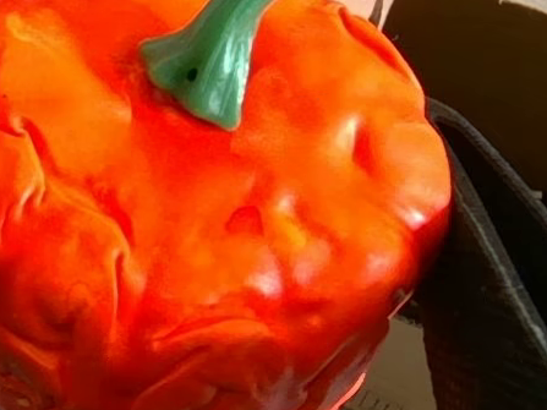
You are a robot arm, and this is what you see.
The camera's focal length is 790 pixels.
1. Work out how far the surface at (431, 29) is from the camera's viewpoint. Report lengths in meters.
Around 1.208m.
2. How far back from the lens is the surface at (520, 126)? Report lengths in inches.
Depth: 49.9in.
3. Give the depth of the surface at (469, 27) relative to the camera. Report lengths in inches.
Around 46.8in.
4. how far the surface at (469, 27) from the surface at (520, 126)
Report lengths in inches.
~7.0in
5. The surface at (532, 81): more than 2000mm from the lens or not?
No.
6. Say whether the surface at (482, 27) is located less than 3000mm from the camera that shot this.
Yes.
